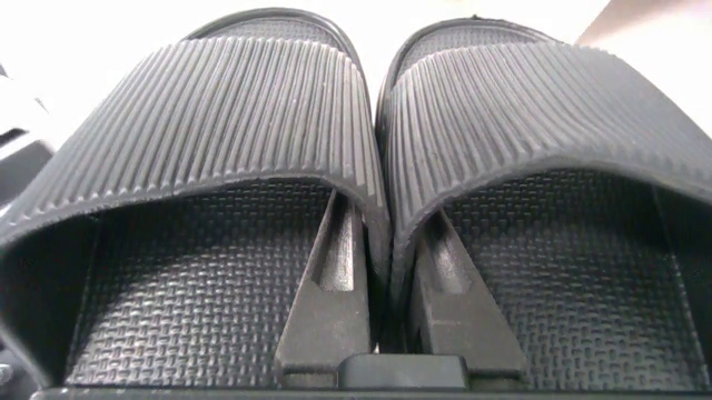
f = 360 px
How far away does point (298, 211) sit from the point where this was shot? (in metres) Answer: 0.102
